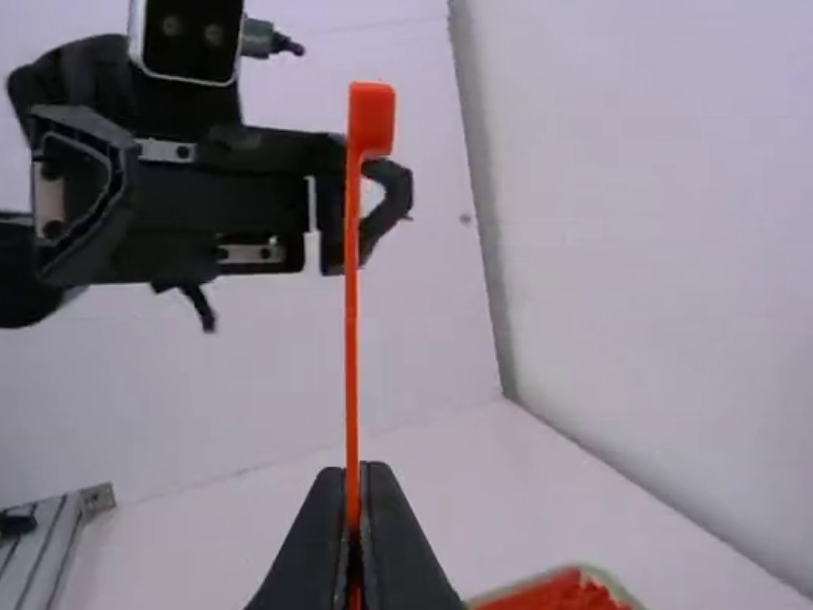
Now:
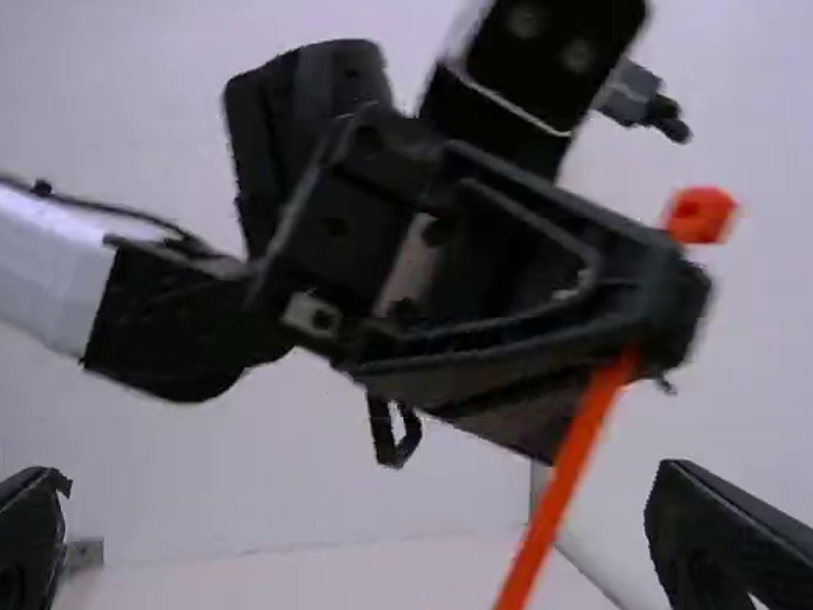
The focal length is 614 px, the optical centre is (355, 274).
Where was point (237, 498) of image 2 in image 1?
[227, 424]
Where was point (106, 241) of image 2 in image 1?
moved
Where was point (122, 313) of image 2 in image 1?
moved
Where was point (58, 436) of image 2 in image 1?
[45, 400]
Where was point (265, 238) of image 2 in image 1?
moved
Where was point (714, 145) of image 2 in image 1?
[603, 3]
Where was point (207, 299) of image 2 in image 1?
moved
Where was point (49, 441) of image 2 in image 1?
[38, 406]
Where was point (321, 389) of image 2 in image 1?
[285, 310]
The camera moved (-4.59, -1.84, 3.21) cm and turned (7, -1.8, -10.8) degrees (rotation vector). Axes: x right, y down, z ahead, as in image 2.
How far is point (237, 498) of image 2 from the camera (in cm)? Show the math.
In image 1: (227, 424)
Lens distortion: small
Without the rotation = (227, 424) rotated by (-7, 1.8, 10.8) degrees = (209, 478)
Disparity in x = 209 - 237 = -28 px
Pixels from centre = 209 - 355 = -146 px
Depth = (focal length · move right - pixels from centre · move ahead) / disparity = (614 · (-4.59) - (-146) · 3.21) / (-28) = (-2818.26 - (-468.66)) / (-28) = -2349.6 / (-28) = 83.9 cm
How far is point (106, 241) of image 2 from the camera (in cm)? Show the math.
In image 1: it moved, so can't triangulate
Depth ≈ 24.3 cm
